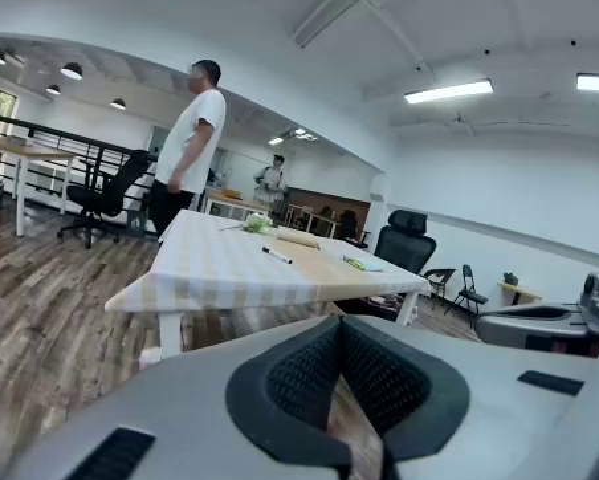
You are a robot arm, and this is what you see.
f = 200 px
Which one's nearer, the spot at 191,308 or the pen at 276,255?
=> Should be the spot at 191,308.
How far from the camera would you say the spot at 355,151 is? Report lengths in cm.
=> Around 377.3 cm.
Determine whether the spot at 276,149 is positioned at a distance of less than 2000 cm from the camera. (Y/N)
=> Y.
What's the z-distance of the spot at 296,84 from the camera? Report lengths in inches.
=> Approximately 112.2 in.
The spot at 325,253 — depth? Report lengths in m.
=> Depth: 1.066 m.
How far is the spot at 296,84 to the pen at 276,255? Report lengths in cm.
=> Looks like 338.2 cm.
